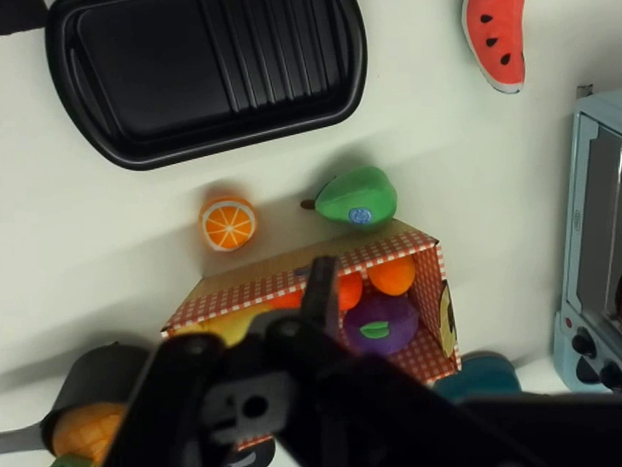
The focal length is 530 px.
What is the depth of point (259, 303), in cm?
48.7
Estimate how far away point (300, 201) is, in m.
0.559
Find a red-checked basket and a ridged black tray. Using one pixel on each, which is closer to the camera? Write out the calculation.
Red-checked basket: pixel (273, 274), depth ≈ 52.9 cm
Ridged black tray: pixel (149, 75), depth ≈ 46.5 cm
Compare the depths: 46.5 < 52.9
Closer: ridged black tray
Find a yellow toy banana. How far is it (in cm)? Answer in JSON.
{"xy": [233, 325], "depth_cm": 49.0}
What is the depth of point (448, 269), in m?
0.655
